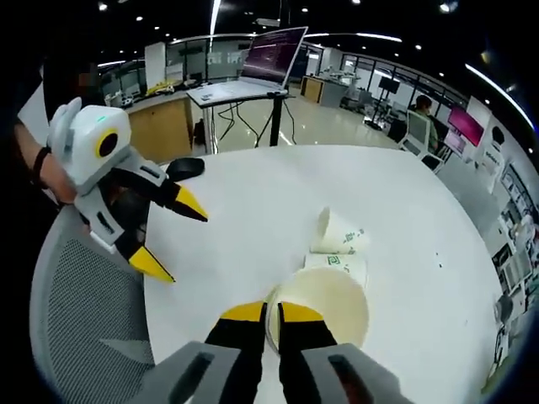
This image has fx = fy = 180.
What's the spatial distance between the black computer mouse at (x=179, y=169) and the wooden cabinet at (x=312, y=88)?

185.1 inches.

